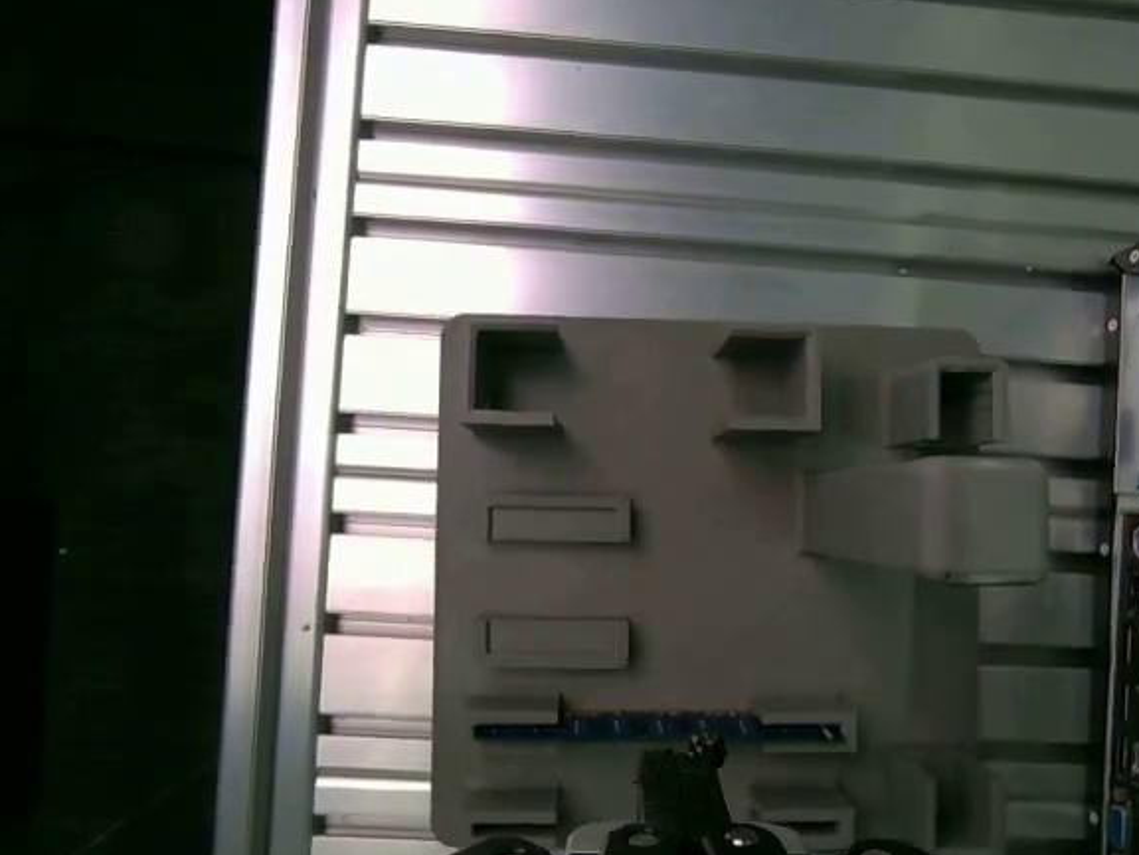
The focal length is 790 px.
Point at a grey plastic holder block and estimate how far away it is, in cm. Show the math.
Location: (948, 402)
Endpoints: (884, 403), (1007, 403)
Apparent size = 1007 - 884 = 123 px
Actual size ≈ 4.5 cm
Distance = focal length × actual size / apparent size = 790 × 4.5 / 123 = 28.9 cm
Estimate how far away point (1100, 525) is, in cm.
32.3
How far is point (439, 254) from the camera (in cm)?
31.2
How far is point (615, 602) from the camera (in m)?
0.305
